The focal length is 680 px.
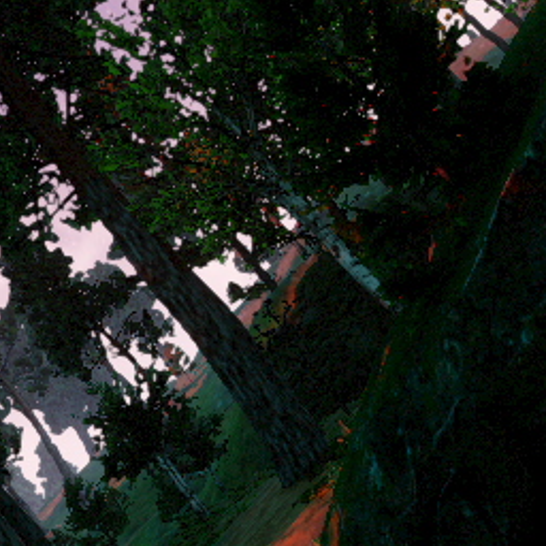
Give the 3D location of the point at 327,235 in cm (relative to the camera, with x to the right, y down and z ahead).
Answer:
(212, -151, 2490)

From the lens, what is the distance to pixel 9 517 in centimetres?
2547

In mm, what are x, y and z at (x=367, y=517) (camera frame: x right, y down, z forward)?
(1018, 2364, 7349)

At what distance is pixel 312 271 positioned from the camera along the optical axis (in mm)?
39342

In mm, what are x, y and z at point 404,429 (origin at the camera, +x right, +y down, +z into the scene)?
(1315, 1445, 6860)

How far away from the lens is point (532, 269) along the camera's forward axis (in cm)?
538

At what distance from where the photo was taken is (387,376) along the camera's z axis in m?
7.53

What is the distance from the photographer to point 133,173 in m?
56.8

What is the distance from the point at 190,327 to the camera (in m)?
20.4

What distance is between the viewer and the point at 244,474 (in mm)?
41672

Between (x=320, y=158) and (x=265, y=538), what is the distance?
10.2 m

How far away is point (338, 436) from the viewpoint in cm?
2019

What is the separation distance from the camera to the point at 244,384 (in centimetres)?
1999
